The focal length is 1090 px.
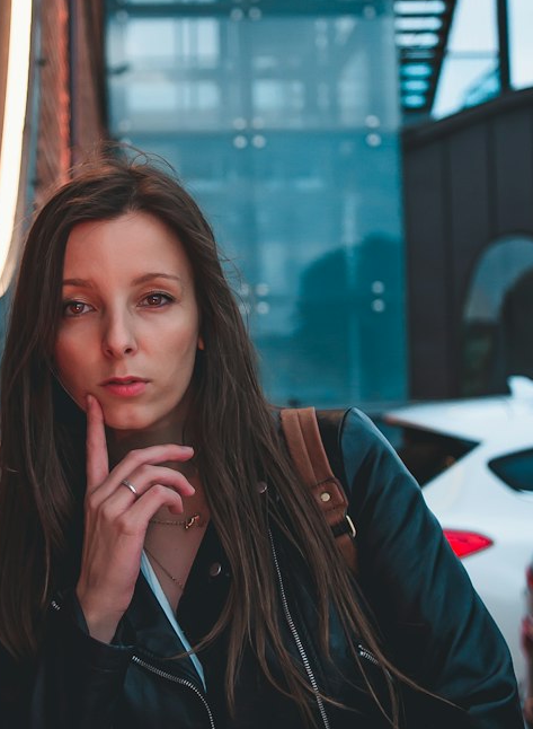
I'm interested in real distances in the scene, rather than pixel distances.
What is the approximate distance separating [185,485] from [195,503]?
19cm

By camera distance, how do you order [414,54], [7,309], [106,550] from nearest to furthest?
[106,550] → [7,309] → [414,54]

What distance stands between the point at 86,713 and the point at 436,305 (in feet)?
31.0

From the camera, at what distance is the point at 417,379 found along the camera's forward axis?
1055 cm

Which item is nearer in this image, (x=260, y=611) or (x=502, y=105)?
(x=260, y=611)

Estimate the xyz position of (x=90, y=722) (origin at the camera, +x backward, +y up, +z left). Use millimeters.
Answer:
(-1484, -493, 242)

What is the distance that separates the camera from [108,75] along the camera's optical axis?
32.0ft

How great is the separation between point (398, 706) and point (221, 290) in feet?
2.24

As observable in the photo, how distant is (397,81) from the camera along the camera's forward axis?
10205mm

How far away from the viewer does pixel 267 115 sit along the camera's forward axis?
9.84 meters

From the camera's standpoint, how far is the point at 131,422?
5.51ft

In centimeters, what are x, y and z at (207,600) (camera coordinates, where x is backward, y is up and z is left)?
(-160, -35, 9)

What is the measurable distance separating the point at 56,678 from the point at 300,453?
1.58 ft

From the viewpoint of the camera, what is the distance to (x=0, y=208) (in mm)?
3647

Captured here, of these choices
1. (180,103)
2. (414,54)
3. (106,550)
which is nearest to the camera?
(106,550)

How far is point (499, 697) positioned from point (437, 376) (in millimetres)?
9153

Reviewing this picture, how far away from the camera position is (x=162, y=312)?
1678mm

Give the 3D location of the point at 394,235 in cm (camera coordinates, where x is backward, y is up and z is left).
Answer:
(-1016, 117, -115)

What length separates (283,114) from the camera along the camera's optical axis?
32.4ft

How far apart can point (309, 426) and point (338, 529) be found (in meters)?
0.17

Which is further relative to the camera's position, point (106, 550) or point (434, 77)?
point (434, 77)

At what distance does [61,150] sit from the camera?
6178 mm

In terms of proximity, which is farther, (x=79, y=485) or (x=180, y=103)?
(x=180, y=103)
